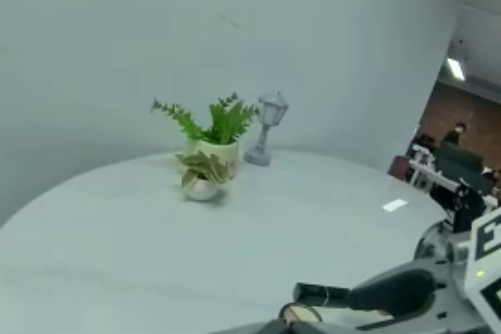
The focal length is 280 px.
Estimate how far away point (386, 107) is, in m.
1.46
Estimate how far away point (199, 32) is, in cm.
54.4
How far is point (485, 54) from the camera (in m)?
3.52
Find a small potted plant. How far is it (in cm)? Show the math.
Position in the image: (204, 173)
Edge pixels: (202, 154), (210, 199)
Apparent span = √((210 − 202)² + (199 − 154)²) = 46 px
Actual span ≈ 7.6 cm
Distance from the camera = focal length × actual span ÷ apparent span = 280 × 7.6 ÷ 46 = 46.3 cm
